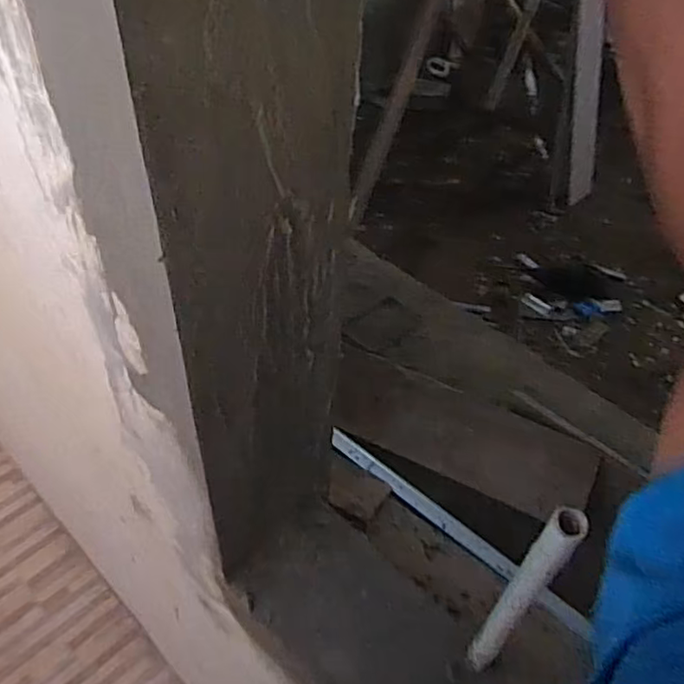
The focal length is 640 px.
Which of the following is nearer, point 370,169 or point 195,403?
point 195,403

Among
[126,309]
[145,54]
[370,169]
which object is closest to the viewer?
[145,54]

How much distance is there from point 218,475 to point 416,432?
529 mm

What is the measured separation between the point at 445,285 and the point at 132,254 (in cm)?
261.7

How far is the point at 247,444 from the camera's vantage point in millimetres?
556

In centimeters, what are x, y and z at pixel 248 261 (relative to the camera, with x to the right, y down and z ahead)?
(-6.3, -5.4, 43.3)

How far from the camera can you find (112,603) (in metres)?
1.503

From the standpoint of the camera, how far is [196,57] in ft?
1.054

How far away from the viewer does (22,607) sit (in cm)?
148.9

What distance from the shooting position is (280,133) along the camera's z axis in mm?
389

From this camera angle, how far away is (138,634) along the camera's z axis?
1.448 m

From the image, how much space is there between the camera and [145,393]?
54.0 centimetres

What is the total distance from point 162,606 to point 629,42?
104.5 centimetres

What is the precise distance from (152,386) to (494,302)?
2.415 metres

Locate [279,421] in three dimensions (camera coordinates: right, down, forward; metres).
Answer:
(-0.056, 0.071, 0.578)

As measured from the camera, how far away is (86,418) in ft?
2.408

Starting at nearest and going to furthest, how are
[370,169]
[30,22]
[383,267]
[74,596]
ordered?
[30,22] → [383,267] → [74,596] → [370,169]

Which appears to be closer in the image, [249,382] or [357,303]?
[249,382]

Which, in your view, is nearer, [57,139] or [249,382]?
[57,139]

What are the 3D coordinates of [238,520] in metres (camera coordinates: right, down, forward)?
(-0.098, 0.170, 0.611)

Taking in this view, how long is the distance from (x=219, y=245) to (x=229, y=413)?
15.5 cm

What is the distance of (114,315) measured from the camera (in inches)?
19.29

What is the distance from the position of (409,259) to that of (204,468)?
8.261ft
